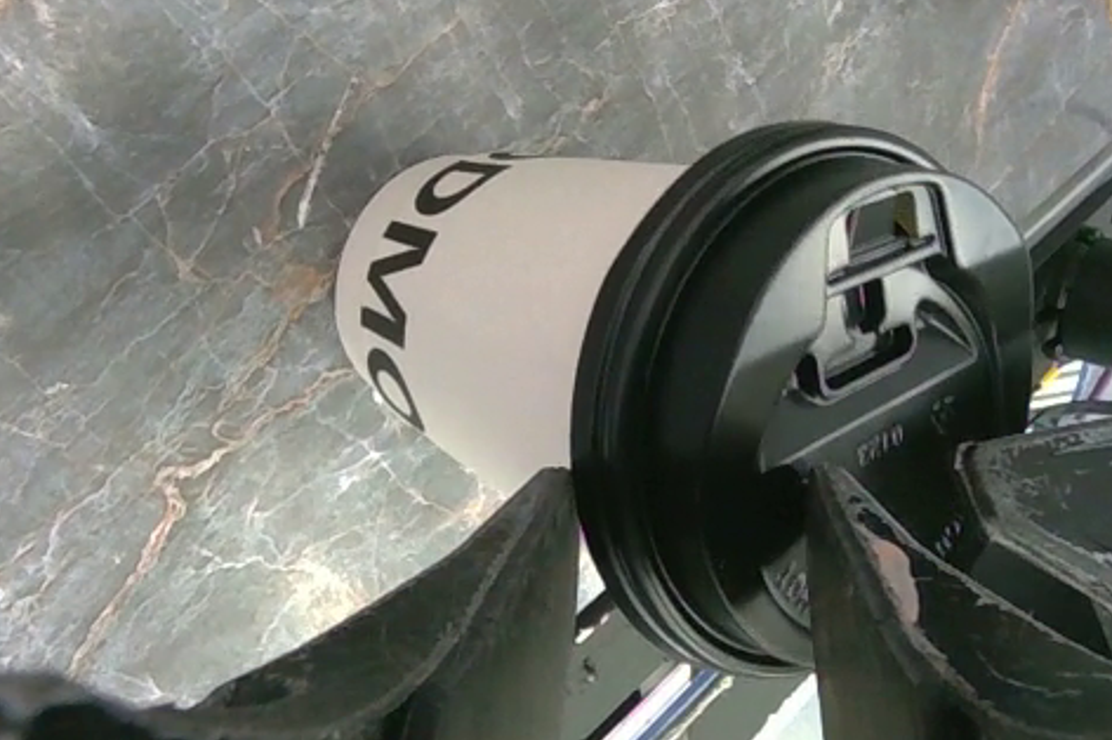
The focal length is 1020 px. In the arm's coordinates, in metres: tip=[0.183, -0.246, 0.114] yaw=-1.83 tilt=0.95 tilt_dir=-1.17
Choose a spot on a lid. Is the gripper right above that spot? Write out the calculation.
Lid: pixel (795, 406)
Where the gripper would land: (534, 424)
Gap right in the image ≈ 0.012 m
Gap up in the image ≈ 0.013 m
Image right, in the arm's axes = (cos(yaw), sin(yaw)) = (cos(-1.83), sin(-1.83)) = (-0.256, -0.967)
Image up, in the arm's axes = (-sin(yaw), cos(yaw)) = (0.967, -0.256)
Move = gap right × image right + gap up × image up = 0.012 × (-0.256, -0.967) + 0.013 × (0.967, -0.256) = (0.009, -0.015) m
New position = tip + move = (0.183, -0.246) + (0.009, -0.015) = (0.192, -0.261) m
Distance to move = √(0.009² + (-0.015)²) = 0.017 m
Lined up (within 0.02 m)? 0.017 < 0.02, so yes
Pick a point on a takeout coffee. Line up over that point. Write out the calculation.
Takeout coffee: pixel (488, 300)
Where the gripper would land: (534, 424)
Gap right in the image ≈ 0.001 m
Gap up in the image ≈ 0.019 m
Image right, in the arm's axes = (cos(yaw), sin(yaw)) = (cos(-1.83), sin(-1.83)) = (-0.256, -0.967)
Image up, in the arm's axes = (-sin(yaw), cos(yaw)) = (0.967, -0.256)
Move = gap right × image right + gap up × image up = 0.001 × (-0.256, -0.967) + 0.019 × (0.967, -0.256) = (0.018, -0.006) m
New position = tip + move = (0.183, -0.246) + (0.018, -0.006) = (0.201, -0.252) m
Distance to move = √(0.018² + (-0.006)²) = 0.019 m
Already lined up (within 0.02 m)? 0.019 < 0.02, so yes
